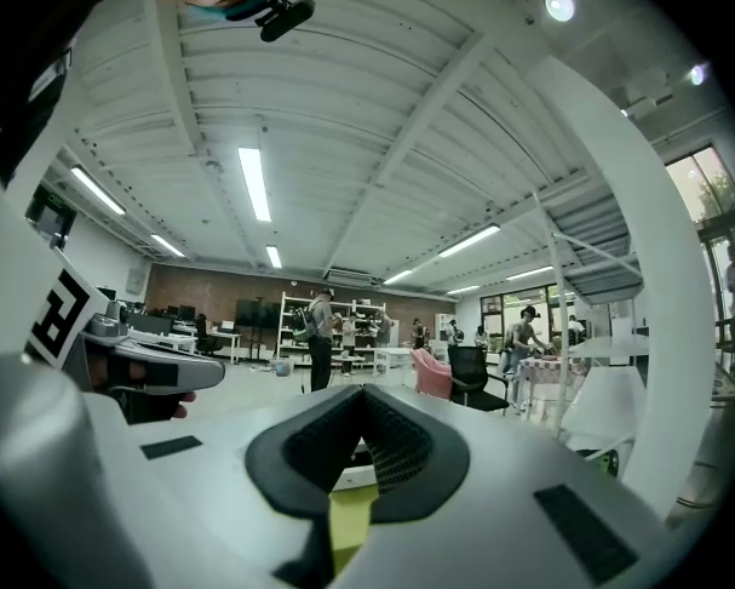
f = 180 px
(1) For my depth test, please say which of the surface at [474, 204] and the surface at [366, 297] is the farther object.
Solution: surface at [366, 297]
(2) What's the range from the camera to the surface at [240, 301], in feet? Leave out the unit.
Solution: 14.8
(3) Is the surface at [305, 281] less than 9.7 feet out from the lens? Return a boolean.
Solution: False
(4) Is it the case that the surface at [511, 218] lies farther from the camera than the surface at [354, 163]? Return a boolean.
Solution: True
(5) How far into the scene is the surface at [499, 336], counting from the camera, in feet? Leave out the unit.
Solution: 15.3
